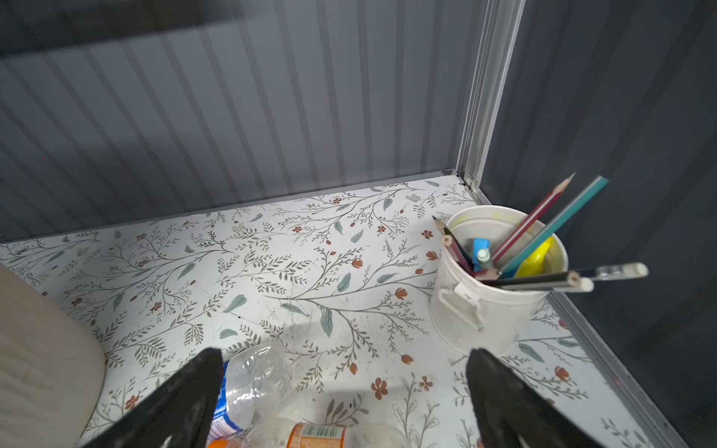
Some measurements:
**Question:** Quick one, camera's view: which side of the bottle located at x=257, y=391 is farther from the gripper, right or left?
**Answer:** Left

**Question:** In a left-right flipped copy of this image, is the gripper to the left or right of the bottle located at x=257, y=391?
**Answer:** Left

